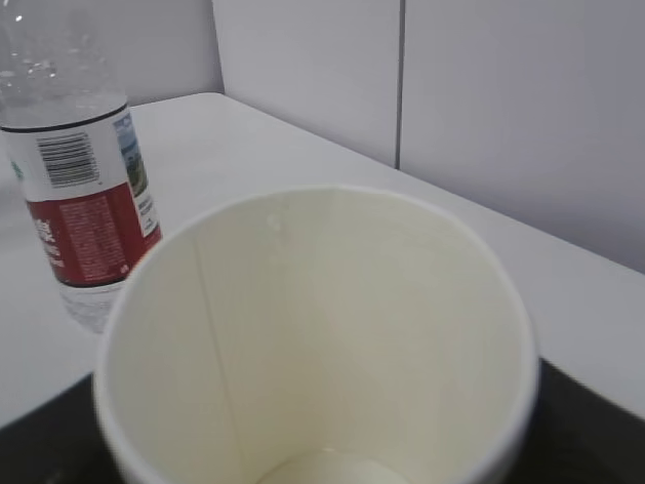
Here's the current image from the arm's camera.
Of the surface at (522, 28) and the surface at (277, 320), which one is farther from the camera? surface at (522, 28)
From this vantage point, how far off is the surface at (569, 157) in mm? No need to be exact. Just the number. 361
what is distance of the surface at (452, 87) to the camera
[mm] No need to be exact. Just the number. 422
